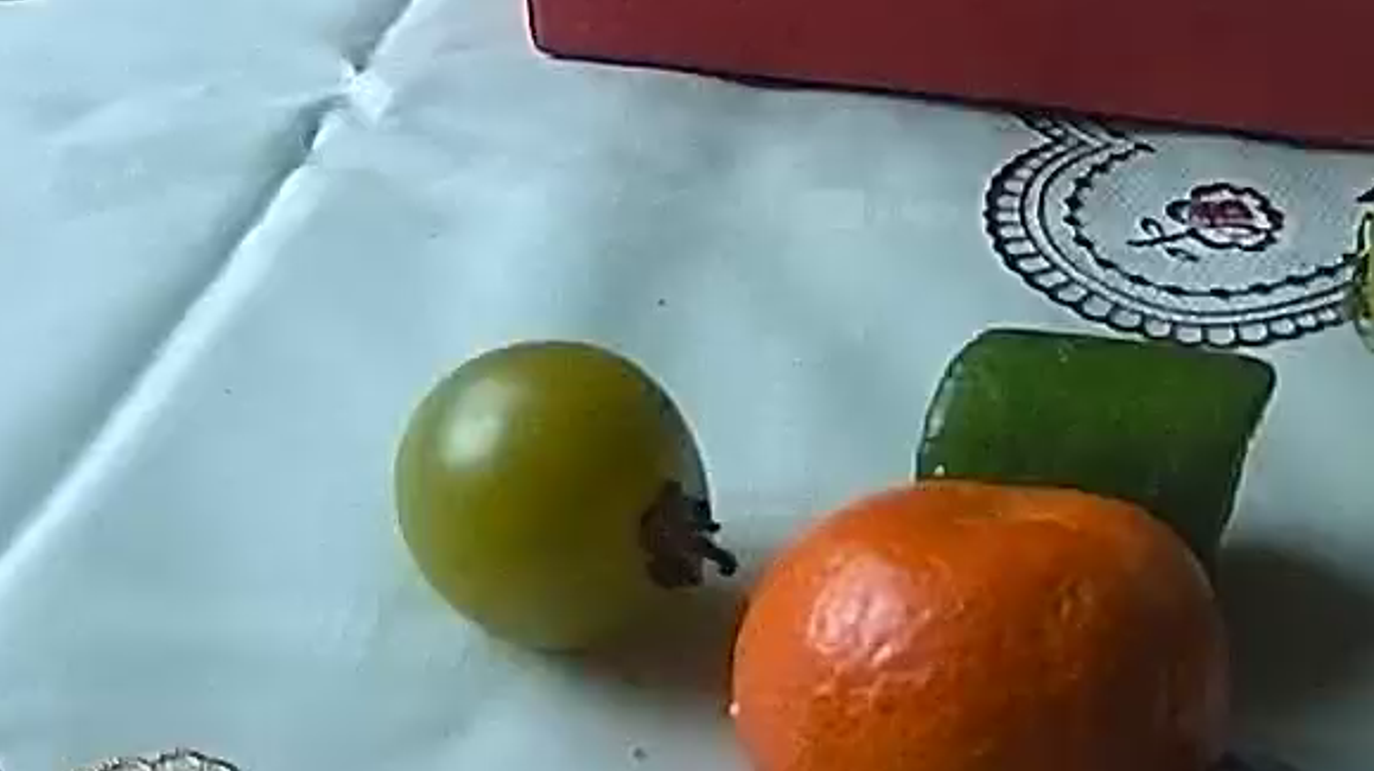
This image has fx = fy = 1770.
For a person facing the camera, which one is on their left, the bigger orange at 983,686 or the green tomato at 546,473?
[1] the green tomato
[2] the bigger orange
2

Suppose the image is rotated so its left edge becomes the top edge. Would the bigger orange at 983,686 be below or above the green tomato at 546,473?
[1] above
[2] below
2

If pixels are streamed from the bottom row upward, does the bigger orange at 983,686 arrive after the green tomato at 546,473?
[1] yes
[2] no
2

